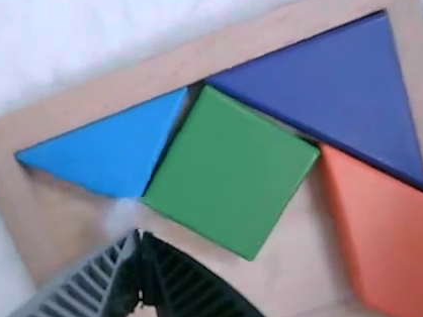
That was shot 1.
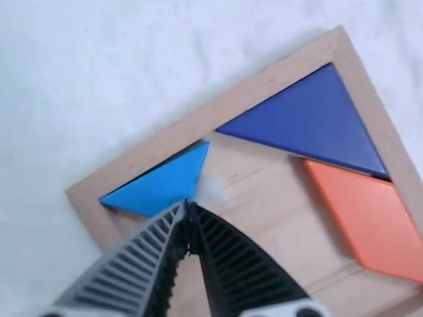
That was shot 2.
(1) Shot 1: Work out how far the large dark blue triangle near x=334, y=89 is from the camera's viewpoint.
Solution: About 11.8 cm
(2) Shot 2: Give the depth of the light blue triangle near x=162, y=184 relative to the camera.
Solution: About 11.8 cm
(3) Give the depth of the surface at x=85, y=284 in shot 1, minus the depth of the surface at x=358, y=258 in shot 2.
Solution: -2.1 cm
